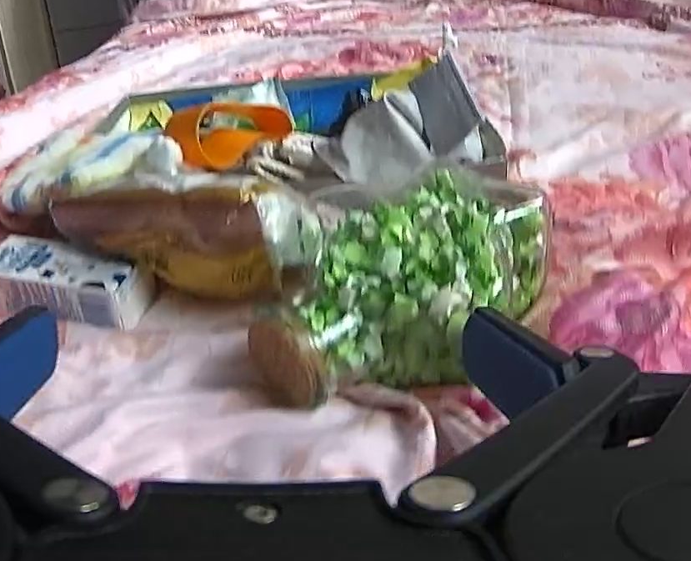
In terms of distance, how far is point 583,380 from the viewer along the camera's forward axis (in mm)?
90

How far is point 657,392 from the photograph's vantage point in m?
0.09

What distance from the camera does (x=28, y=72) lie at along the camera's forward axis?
161.9 cm

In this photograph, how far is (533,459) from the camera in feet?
0.23

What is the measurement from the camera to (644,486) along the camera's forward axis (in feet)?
0.20

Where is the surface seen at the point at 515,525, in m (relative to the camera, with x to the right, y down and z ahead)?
(0.018, 0.025, 0.058)

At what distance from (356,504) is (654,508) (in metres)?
0.03

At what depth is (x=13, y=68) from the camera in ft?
5.09

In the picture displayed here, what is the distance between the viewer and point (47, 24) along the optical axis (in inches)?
65.84

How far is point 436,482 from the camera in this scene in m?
0.07

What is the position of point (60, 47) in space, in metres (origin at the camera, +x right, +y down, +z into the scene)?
(-0.883, -0.717, 1.705)

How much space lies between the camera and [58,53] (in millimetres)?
1718

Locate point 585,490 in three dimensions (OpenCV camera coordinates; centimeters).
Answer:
(2.7, 2.3, 6.3)
